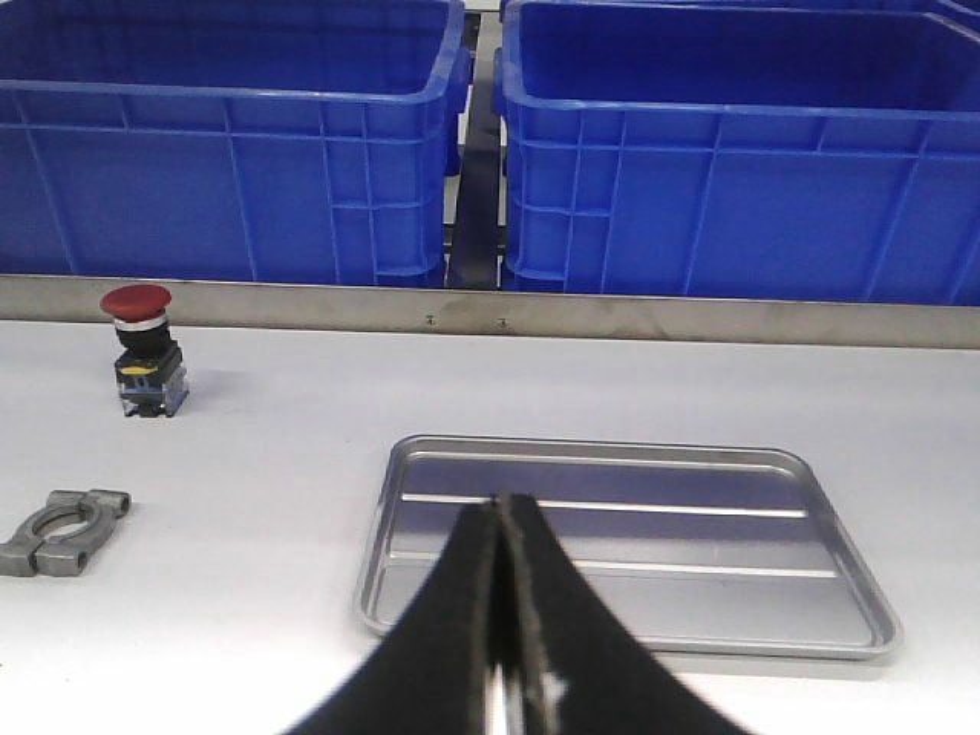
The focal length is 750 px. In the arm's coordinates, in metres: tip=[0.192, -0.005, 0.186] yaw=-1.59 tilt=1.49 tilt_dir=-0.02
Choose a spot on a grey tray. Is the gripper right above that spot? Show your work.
Grey tray: pixel (720, 550)
Going straight down, the gripper lands: below the picture
Offset right in the picture ≈ 0.112 m
Offset up in the picture ≈ 0.205 m
Picture right, in the arm's axes = (cos(yaw), sin(yaw)) = (cos(-1.59), sin(-1.59)) = (-0.019, -1.000)
Picture up, in the arm's axes = (-sin(yaw), cos(yaw)) = (1.000, -0.019)
Move = offset right × picture right + offset up × picture up = 0.112 × (-0.019, -1.000) + 0.205 × (1.000, -0.019) = (0.203, -0.116) m
New position = tip + move = (0.192, -0.005) + (0.203, -0.116) = (0.395, -0.121) m
Length of the move = √(0.203² + (-0.116)²) = 0.234 m
Lined up (within 0.02 m)? 0.234 ≥ 0.02, so no
